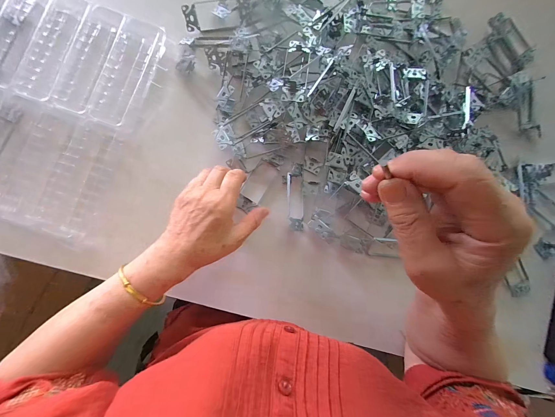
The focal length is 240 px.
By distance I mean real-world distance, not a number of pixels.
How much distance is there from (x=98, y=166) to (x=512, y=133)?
2.246 feet

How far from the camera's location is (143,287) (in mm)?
262

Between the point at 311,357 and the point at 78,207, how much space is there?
381 millimetres

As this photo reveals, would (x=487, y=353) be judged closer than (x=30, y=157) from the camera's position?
Yes

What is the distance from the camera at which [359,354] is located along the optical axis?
251mm

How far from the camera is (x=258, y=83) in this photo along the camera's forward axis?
0.36m

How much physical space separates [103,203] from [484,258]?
0.44m

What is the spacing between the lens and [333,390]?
218 mm

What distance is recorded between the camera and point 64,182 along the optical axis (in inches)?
13.89

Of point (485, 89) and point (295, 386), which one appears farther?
point (485, 89)

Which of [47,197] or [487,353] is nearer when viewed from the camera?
[487,353]

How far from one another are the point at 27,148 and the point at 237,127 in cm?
31.4

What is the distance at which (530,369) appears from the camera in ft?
1.34

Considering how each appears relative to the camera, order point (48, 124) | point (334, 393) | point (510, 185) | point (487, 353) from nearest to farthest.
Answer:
point (334, 393)
point (487, 353)
point (48, 124)
point (510, 185)

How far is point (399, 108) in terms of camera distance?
347 millimetres

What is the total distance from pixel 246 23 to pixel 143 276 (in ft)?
1.34

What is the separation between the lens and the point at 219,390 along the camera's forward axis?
19.3 cm

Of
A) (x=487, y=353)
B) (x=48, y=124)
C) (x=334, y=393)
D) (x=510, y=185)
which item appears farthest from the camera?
(x=510, y=185)

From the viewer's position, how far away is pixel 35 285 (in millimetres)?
601

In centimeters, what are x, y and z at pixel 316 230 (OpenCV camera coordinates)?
(5.9, 3.4, 35.6)

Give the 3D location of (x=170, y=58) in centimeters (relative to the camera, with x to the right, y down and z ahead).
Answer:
(-17.0, -23.9, 37.6)

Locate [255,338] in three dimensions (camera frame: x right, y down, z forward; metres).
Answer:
(-0.022, 0.132, 0.241)
